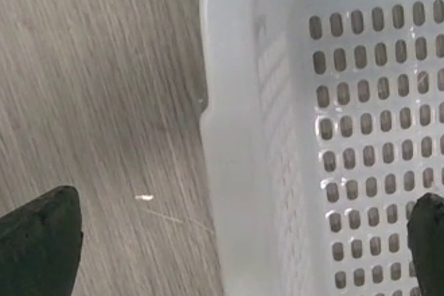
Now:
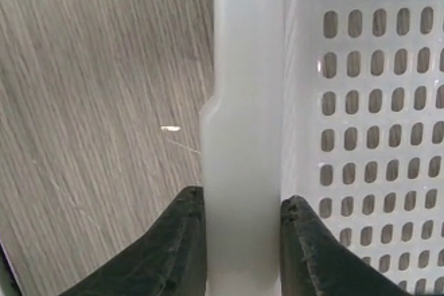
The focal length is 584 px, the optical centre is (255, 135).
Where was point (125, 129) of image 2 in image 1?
[101, 201]
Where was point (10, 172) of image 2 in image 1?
out of view
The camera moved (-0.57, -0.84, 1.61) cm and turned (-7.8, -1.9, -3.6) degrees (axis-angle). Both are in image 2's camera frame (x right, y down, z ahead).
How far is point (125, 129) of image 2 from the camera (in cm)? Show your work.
Same point in image 1: (101, 201)
Lens distortion: small
Without the rotation = (101, 201) rotated by (7.8, 1.9, 3.6) degrees = (121, 112)
Parallax in y = 112 - 129 = -17 px
Pixels from centre = 112 - 135 = -23 px
Depth = (focal length · move down - pixels from centre · move ahead) / parallax = (584 · (-0.84) - (-23) · 1.61) / (-17) = (-490.56 - (-37.03)) / (-17) = -453.53 / (-17) = 26.7 cm
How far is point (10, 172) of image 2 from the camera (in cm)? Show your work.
Same point in image 1: out of view, so can't triangulate
Depth ≈ 27.0 cm
